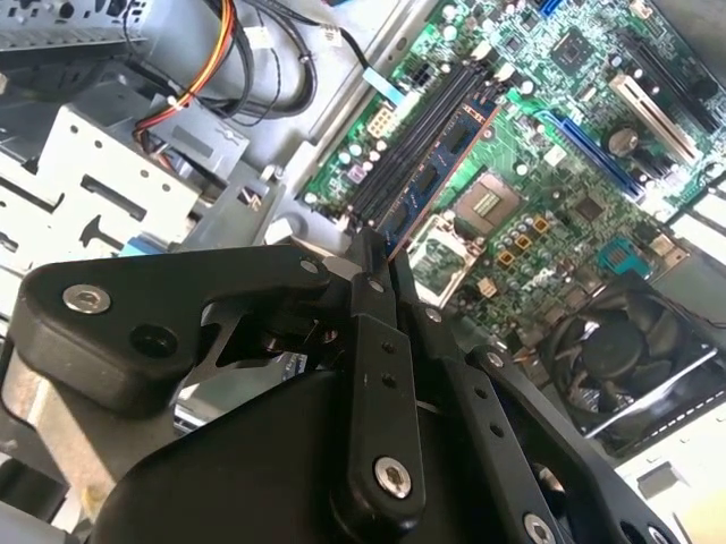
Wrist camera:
Query: From the camera, how far is the spot at (294, 447) in metres?
Result: ~0.069 m
Query: How far back from the lens is the spot at (357, 473) in metres?
Result: ~0.060 m
Query: Depth of the spot at (366, 263) from the viewer in metres?
Result: ~0.137 m
